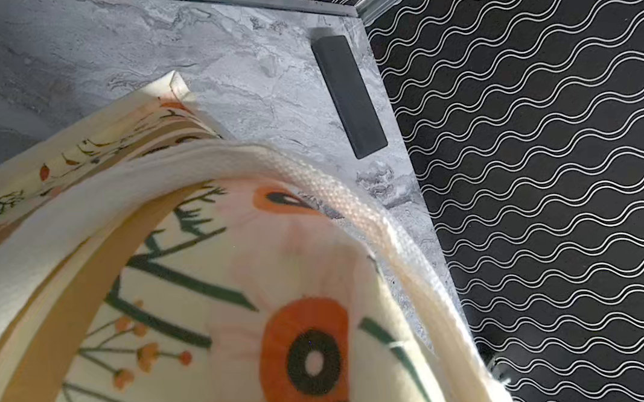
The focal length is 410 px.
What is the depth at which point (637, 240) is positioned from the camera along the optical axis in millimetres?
585

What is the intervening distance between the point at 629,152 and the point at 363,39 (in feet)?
1.626

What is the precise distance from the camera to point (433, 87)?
78.1 cm

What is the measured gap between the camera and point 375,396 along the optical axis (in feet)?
0.254

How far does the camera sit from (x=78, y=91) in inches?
16.84

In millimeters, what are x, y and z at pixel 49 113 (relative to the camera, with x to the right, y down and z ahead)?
(-247, -75, 408)

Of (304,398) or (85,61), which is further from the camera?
(85,61)

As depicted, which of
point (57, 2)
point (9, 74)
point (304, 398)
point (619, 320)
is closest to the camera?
point (304, 398)

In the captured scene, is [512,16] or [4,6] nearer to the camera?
[4,6]

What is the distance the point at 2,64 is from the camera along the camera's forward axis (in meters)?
0.395

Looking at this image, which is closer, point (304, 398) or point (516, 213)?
point (304, 398)

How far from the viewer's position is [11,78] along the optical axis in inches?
15.61

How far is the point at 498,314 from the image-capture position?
0.785m

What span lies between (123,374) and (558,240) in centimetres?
73.1

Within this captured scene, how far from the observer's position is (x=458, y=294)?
2.765 feet

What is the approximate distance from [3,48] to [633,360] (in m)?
0.920

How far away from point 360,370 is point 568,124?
68.8cm

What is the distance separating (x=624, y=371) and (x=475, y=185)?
0.396 meters

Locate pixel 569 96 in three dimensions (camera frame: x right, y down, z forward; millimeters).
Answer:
(402, -159, 613)

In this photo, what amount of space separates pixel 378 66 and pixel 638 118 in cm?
48.7

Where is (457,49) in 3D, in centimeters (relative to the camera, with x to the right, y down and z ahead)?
(25.5, -26.3, 73.0)

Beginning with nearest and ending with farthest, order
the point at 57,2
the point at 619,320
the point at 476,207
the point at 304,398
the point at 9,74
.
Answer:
the point at 304,398
the point at 9,74
the point at 57,2
the point at 619,320
the point at 476,207

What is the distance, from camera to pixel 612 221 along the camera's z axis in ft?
1.987
